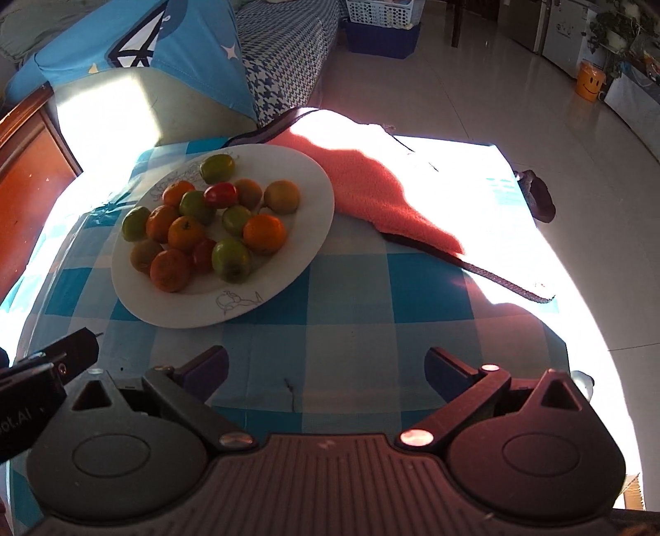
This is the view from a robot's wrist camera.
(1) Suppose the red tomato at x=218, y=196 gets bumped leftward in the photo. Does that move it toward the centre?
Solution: no
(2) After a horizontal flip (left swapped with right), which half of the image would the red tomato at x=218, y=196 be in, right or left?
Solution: right
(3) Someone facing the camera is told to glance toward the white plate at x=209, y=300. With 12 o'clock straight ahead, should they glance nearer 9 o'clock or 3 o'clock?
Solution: 3 o'clock
